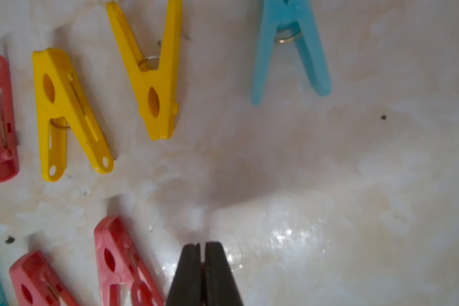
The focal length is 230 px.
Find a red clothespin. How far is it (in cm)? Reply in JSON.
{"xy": [120, 265], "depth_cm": 11.1}
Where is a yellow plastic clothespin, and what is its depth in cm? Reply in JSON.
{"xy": [155, 84], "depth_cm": 9.6}
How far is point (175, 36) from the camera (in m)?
0.094
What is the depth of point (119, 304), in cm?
12.7
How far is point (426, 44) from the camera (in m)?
0.094
